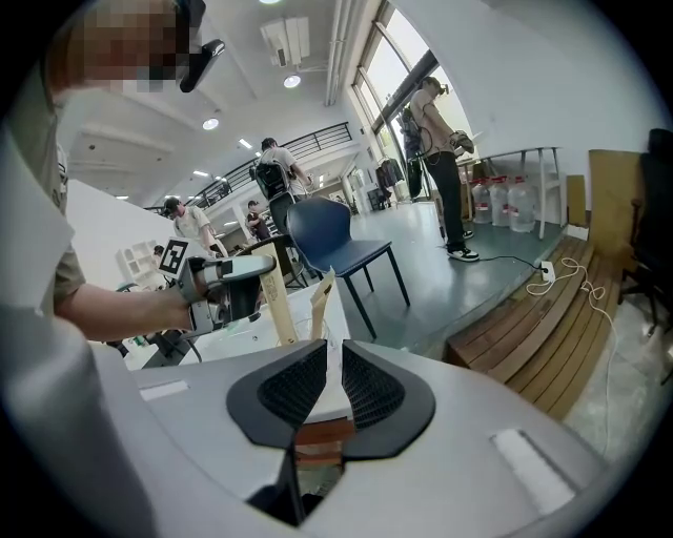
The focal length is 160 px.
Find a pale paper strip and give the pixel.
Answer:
[318, 299]

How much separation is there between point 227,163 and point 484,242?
27.210 feet

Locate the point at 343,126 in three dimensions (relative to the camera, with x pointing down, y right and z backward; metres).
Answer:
(-5.116, 0.213, -4.799)

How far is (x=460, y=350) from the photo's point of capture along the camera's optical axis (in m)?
0.609

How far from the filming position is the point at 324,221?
1032mm

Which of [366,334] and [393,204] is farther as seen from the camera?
[393,204]

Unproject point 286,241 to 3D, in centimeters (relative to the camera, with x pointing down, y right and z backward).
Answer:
(-14.7, -31.3, -94.9)

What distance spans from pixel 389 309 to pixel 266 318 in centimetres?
74.3

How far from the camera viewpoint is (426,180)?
3118 mm

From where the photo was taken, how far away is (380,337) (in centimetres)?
79.7

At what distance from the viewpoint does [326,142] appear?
495.0 cm

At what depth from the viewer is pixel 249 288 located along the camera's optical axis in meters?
0.237

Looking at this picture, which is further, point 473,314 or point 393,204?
point 393,204

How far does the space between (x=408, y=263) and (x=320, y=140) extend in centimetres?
580.6

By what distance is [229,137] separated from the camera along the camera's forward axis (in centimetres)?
445.6

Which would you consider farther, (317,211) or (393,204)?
(393,204)

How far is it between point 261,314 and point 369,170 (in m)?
5.769

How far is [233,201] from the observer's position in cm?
516.0
